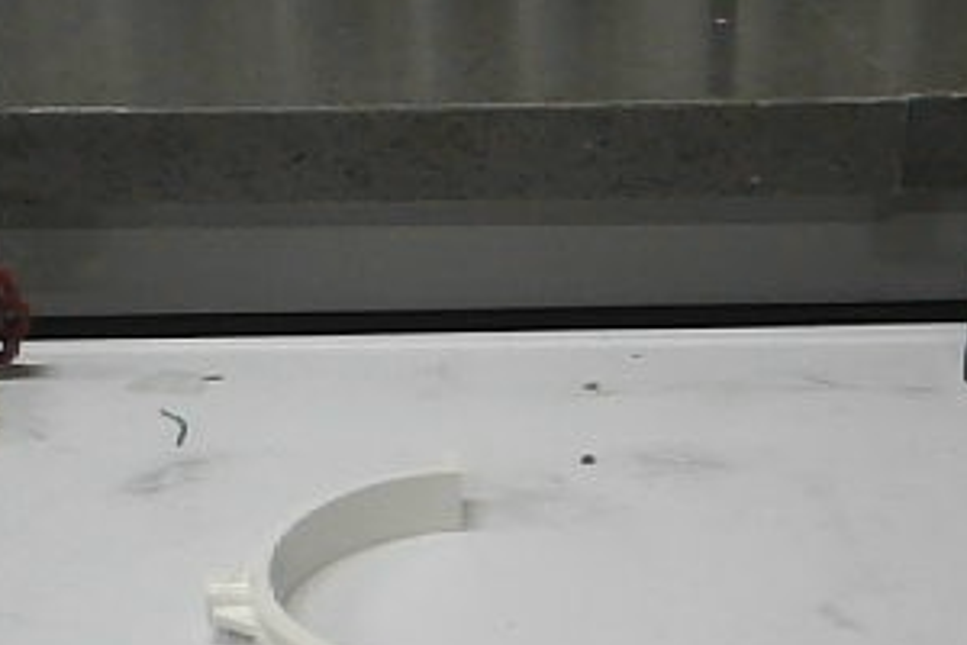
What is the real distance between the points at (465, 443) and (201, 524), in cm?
10.4
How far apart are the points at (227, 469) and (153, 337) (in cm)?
13.1
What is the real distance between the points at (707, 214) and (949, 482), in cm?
17.3
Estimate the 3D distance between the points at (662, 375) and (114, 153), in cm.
23.1
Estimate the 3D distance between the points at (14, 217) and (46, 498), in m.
0.165
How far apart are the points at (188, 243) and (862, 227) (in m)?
0.277
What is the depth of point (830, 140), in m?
0.618
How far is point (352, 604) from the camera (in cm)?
46.6
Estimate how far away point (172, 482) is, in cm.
53.7
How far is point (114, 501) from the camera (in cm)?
52.5
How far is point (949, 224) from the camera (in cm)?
65.3
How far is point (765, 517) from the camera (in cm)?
50.9
